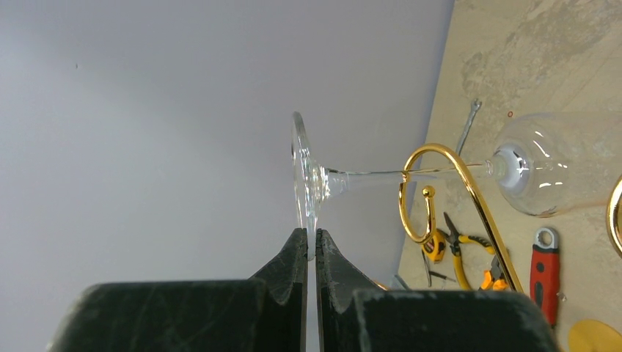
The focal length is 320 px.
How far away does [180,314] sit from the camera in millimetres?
32

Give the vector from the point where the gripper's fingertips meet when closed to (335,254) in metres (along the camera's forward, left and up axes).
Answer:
(-0.043, -0.008, 0.001)

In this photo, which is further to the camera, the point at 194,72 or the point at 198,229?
the point at 198,229

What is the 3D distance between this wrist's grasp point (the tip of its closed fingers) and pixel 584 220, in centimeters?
41.9

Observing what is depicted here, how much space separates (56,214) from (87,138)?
167mm

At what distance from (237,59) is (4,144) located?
17.27 inches

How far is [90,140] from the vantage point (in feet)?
1.93

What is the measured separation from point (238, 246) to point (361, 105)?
416mm

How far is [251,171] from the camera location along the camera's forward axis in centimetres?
67.3

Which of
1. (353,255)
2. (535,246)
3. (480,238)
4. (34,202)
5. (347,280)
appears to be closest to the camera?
(347,280)

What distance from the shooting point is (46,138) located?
570 mm

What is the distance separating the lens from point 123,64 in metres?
0.56

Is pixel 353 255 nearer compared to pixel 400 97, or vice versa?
pixel 400 97

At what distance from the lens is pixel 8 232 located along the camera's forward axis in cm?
60.3

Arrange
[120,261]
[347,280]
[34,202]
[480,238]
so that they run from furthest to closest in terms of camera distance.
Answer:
[120,261], [34,202], [480,238], [347,280]

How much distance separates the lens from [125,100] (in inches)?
22.83

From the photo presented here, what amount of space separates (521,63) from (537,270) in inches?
12.29

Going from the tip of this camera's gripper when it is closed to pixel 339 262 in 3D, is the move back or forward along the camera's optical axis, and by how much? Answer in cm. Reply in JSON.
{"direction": "back", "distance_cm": 4.9}

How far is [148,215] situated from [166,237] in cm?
5.9

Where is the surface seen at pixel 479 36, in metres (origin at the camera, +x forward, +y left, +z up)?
(0.574, -0.295, 0.262)

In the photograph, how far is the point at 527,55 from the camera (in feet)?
1.57

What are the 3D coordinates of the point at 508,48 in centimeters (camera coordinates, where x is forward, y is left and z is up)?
(51.2, -31.1, 21.5)

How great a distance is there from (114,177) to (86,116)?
4.82 inches

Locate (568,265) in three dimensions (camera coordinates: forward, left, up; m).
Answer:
(0.413, -0.330, -0.111)

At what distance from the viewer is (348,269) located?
0.09 meters

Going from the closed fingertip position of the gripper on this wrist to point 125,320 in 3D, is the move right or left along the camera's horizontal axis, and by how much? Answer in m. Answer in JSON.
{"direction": "left", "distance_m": 0.017}

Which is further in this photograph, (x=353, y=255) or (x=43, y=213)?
(x=353, y=255)
